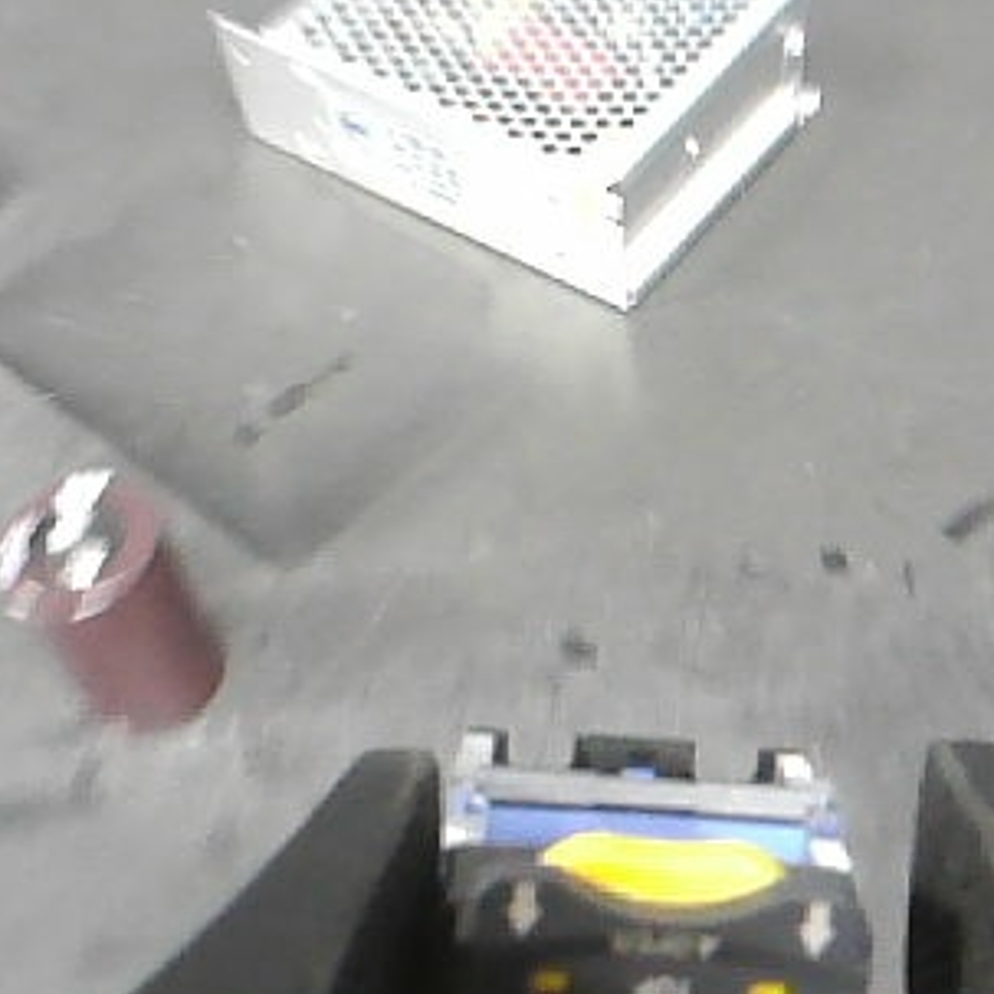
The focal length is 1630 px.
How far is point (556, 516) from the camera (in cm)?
37.4
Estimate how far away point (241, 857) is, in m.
0.323
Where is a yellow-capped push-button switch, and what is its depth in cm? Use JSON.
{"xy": [667, 874], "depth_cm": 10.4}
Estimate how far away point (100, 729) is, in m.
0.341
